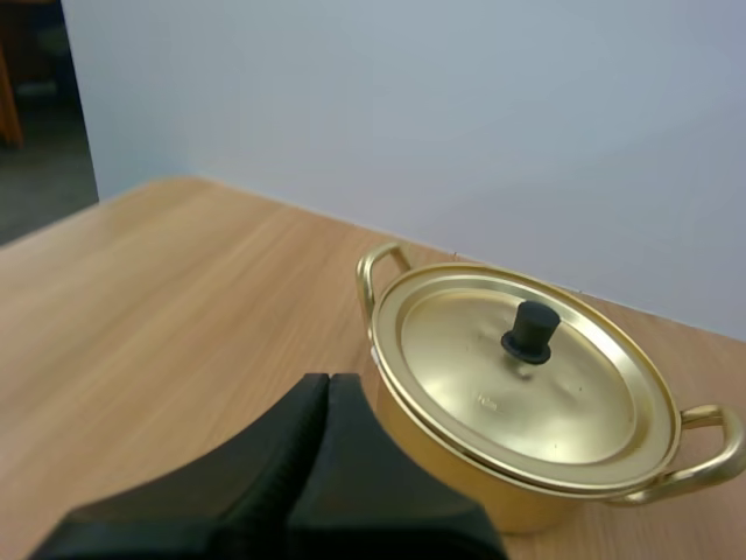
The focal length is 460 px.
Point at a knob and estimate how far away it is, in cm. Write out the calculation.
Location: (532, 331)
Endpoints: (520, 361), (542, 303)
Size in pixels = √((542 − 520)² + (361 − 303)²) = 62 px
Physical size ≈ 3.3 cm
Depth = focal length × physical size ÷ size in pixels = 460 × 3.3 ÷ 62 = 24.5 cm
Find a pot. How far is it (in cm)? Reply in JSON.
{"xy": [490, 490], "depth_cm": 20.5}
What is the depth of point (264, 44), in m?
0.434
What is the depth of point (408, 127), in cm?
44.0
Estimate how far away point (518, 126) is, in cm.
41.5
